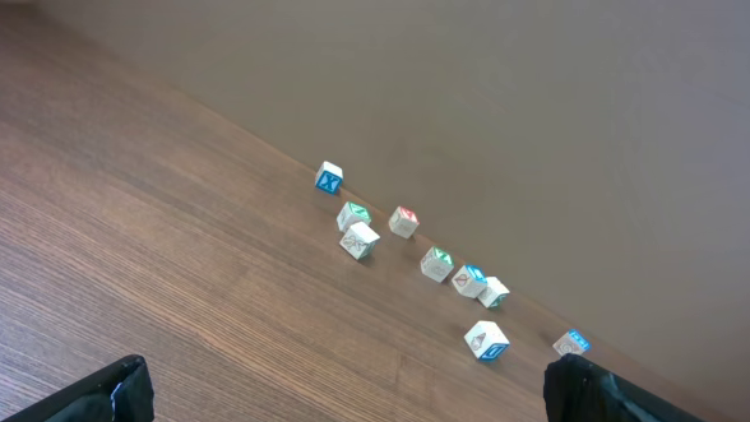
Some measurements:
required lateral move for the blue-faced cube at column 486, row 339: right
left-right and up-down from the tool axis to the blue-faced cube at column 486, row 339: 5.6 inches right, 9.1 inches down
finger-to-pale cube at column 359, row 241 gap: 15.0 inches
